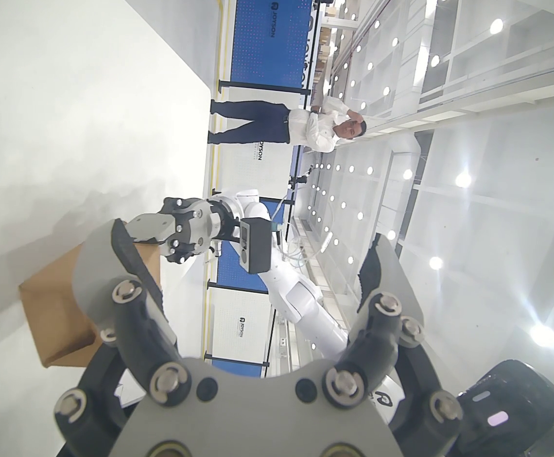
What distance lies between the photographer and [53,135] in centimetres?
20.9

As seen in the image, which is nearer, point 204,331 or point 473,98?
point 473,98

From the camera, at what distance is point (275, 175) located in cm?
321.9

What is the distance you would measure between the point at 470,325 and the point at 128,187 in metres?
4.846

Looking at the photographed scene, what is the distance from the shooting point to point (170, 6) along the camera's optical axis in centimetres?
144.6

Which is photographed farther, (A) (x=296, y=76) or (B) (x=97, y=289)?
(A) (x=296, y=76)

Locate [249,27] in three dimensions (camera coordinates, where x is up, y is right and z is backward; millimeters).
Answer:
(2483, -329, -2727)

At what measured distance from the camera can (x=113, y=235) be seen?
9.4cm

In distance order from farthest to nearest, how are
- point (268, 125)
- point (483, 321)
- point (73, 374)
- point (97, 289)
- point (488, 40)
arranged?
point (483, 321) → point (488, 40) → point (268, 125) → point (73, 374) → point (97, 289)

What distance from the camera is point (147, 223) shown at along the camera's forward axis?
24.3 centimetres

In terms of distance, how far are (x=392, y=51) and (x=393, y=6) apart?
0.910 m

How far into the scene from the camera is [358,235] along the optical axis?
578.3 centimetres

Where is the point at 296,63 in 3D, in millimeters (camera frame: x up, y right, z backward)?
(2039, 249, -2827)

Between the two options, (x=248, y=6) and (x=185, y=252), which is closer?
(x=185, y=252)

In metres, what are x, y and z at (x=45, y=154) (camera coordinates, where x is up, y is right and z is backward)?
(0.074, -0.232, -0.204)

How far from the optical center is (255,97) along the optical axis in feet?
9.690

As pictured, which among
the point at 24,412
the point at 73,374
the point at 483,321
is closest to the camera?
the point at 24,412

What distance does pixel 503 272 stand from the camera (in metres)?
3.261

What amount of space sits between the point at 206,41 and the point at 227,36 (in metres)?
0.711

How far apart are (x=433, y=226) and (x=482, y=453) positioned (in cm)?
456.6

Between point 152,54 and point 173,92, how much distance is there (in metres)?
0.105

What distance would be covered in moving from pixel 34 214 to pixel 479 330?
4889mm

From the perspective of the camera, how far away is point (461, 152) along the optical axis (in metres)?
3.709
